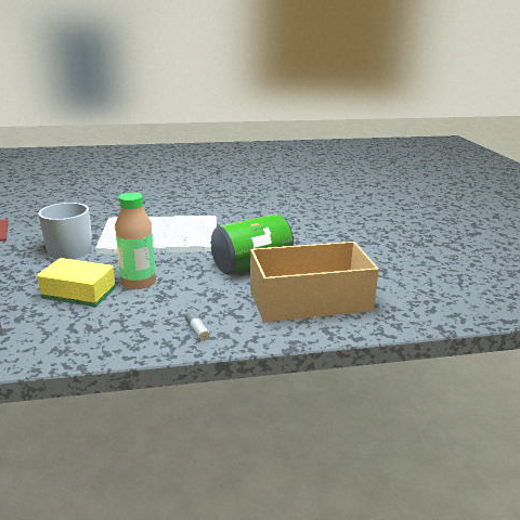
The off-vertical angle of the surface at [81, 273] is 90 degrees.
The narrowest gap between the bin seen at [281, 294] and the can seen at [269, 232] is 3 centimetres.
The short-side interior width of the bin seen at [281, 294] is 8 centimetres.
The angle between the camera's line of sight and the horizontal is 26 degrees.
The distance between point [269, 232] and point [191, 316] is 19 centimetres.
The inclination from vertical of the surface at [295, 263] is 0 degrees.
